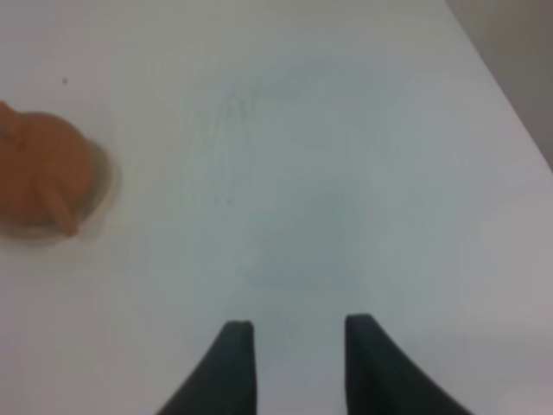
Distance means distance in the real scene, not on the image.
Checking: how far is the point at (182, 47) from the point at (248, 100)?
105 millimetres
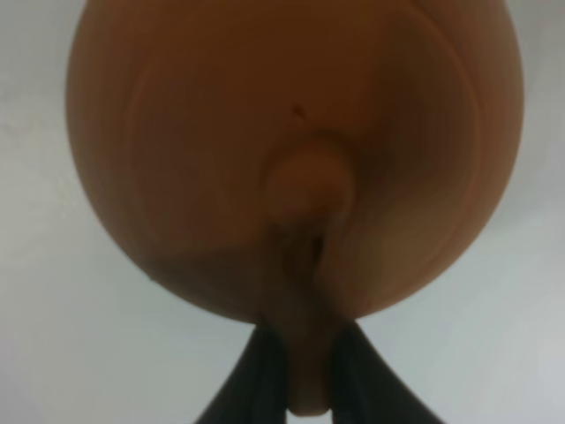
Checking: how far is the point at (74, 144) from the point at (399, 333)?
129 millimetres
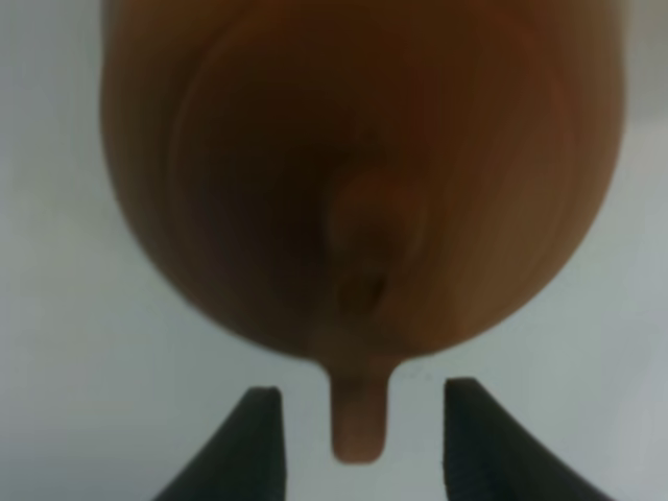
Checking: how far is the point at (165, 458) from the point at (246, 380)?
49 millimetres
